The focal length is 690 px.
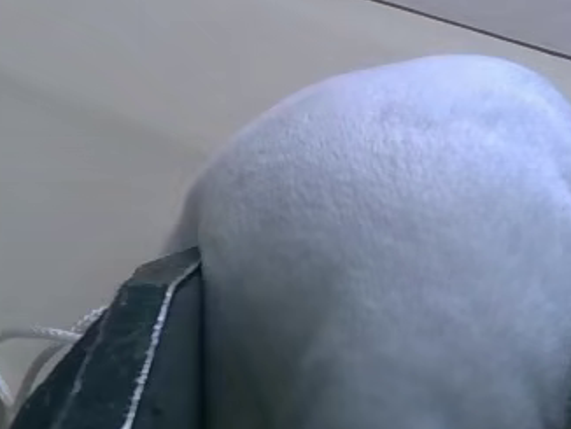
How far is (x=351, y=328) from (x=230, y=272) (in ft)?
0.058

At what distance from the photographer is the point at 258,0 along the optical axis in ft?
0.521

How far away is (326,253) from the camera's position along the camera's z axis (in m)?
0.076

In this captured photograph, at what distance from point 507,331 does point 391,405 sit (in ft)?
0.047

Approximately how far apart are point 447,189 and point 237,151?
2.8cm

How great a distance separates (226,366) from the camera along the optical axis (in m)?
0.083

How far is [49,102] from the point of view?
0.150 m

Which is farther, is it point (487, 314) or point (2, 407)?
point (2, 407)

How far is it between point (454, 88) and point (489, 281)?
0.089 ft

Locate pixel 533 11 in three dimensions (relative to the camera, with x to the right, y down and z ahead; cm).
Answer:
(5.4, -4.4, 14.6)

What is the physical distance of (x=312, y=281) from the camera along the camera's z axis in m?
0.076

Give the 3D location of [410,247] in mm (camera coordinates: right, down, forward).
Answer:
(13, 4, 73)

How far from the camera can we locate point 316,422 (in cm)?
7.1

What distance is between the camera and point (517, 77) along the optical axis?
8.9 cm

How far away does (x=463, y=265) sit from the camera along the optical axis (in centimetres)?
7.2

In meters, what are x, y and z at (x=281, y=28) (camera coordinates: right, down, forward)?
(-0.001, -0.041, 0.154)

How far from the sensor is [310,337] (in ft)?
0.244

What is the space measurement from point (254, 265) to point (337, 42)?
0.083 m
